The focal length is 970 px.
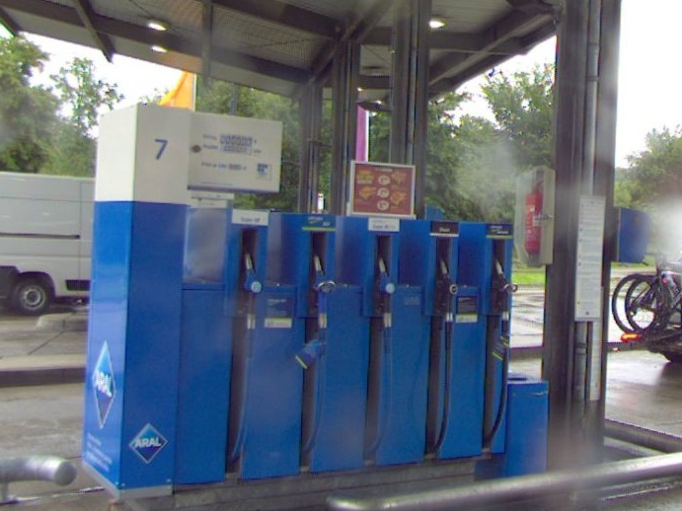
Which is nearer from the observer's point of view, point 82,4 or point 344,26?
point 344,26

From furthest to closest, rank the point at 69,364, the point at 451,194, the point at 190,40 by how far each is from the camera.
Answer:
the point at 451,194 → the point at 190,40 → the point at 69,364

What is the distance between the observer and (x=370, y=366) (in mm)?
5337

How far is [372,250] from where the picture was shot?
534cm

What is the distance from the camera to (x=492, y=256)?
5.64m

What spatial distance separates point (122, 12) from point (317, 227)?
57.0ft

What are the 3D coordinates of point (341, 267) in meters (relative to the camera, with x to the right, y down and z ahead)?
(0.01, 0.07, 5.44)

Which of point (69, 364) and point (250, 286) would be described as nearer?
point (69, 364)

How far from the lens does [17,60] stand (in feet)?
145

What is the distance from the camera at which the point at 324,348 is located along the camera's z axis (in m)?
5.20

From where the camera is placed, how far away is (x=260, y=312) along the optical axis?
5.02m

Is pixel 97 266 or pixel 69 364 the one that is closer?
pixel 69 364

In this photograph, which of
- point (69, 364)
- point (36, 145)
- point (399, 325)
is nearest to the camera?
point (69, 364)

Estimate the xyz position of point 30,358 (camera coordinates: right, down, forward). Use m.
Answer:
(-3.03, 0.97, 9.83)

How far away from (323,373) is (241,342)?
531 millimetres

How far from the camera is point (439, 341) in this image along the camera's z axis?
17.9ft

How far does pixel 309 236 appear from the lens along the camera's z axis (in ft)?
16.9

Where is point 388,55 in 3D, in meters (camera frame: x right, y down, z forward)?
(0.60, -2.39, 12.01)

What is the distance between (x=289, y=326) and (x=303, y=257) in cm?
35

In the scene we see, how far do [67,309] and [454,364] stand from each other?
218cm

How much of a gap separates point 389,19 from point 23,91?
1333 inches

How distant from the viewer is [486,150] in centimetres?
6419

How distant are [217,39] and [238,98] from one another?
1124 inches
